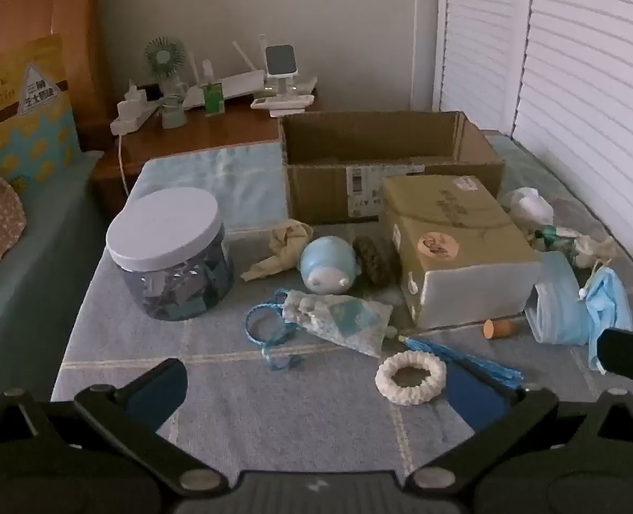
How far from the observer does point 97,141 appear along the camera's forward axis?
0.813 m

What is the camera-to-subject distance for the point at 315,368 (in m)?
0.271

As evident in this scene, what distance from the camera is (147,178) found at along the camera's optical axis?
1.665ft

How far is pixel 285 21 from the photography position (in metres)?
0.896

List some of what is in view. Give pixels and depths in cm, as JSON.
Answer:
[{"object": "night table", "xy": [215, 124], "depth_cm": 79.3}, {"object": "little fan", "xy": [166, 57], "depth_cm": 72.9}, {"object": "blue blanket", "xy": [226, 369], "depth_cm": 27.4}]

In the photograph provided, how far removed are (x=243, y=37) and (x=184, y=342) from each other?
89.1cm

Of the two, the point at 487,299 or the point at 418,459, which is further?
the point at 487,299

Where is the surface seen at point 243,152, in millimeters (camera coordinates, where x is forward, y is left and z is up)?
(539, 102, 147)

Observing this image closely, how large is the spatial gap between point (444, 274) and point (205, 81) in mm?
749

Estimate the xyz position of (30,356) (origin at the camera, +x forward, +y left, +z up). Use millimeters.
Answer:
(482, 442, -150)

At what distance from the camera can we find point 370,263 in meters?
0.308

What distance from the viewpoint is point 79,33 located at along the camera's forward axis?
0.669m

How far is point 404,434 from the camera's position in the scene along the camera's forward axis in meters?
0.228

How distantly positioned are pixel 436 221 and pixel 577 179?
0.310 meters

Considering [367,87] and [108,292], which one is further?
[367,87]

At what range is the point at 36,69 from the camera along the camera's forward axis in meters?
0.609

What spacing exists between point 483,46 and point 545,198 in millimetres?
456

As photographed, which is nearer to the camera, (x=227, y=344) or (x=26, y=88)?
(x=227, y=344)
